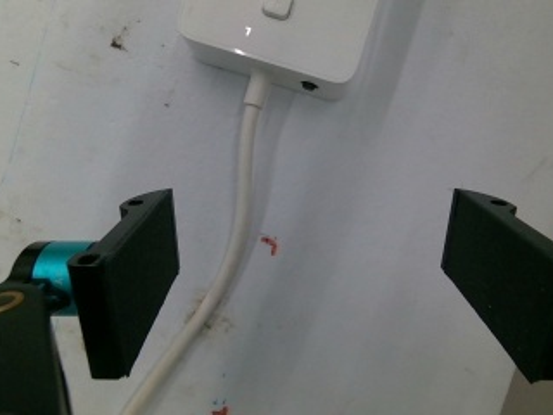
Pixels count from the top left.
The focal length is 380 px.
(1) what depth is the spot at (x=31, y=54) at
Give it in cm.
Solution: 20.5 cm
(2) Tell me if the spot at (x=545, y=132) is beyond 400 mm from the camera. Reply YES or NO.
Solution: NO
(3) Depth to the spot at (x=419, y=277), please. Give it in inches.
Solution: 7.8 in
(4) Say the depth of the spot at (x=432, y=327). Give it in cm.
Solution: 19.9 cm
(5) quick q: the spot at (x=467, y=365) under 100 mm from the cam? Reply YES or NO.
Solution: NO
